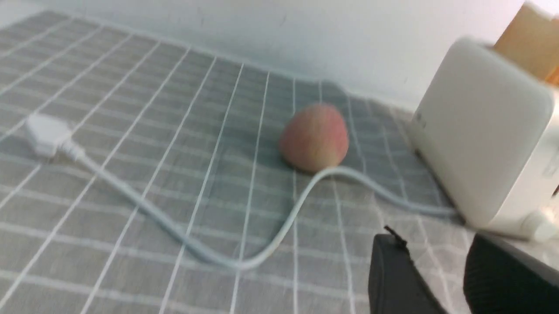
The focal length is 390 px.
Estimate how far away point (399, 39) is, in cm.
72.5
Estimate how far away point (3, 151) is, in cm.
33.1
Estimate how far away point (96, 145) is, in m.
0.380
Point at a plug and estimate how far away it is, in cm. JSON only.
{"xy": [43, 133], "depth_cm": 33.5}
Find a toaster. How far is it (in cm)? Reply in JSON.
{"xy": [480, 130], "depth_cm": 44.1}
